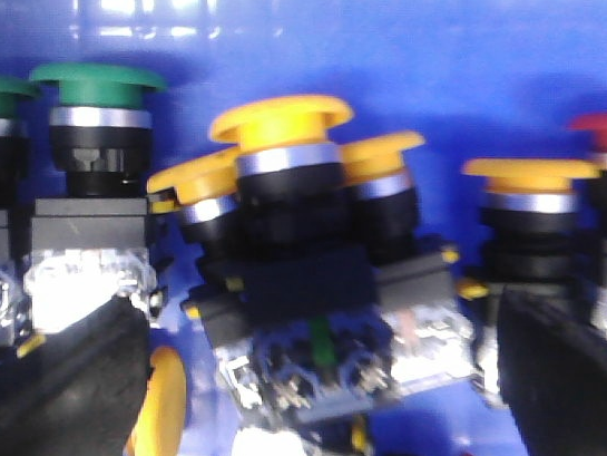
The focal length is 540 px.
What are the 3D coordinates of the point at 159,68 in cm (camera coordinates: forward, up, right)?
(18.5, 5.4, -4.9)

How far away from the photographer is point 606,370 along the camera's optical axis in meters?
0.07

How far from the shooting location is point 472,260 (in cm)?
19.3

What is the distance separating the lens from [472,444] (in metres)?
0.19

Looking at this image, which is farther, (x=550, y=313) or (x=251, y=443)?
(x=251, y=443)

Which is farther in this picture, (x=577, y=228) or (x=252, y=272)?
(x=577, y=228)

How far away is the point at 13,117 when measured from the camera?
16.4 cm

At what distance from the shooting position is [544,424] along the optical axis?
9.1cm

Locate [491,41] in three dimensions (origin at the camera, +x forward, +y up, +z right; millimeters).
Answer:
(185, 64, 65)

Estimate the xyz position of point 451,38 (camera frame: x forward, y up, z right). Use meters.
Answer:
(0.186, 0.065, 0.051)

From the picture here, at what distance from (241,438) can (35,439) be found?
10.3 cm

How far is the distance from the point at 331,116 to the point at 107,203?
0.07 m

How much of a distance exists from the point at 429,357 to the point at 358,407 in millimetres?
38

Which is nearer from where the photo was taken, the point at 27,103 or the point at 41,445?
the point at 41,445

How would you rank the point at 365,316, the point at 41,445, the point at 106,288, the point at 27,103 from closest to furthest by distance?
the point at 41,445
the point at 365,316
the point at 106,288
the point at 27,103

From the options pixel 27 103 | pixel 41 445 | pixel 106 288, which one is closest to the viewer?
pixel 41 445

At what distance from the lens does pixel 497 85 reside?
0.19 metres

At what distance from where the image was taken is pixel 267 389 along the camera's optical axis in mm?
138

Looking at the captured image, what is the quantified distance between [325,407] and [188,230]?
0.06 m

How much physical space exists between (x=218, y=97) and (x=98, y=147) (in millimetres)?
47

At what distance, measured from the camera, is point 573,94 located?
0.19 metres

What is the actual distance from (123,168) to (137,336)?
7.6 cm

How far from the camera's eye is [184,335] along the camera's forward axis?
187mm
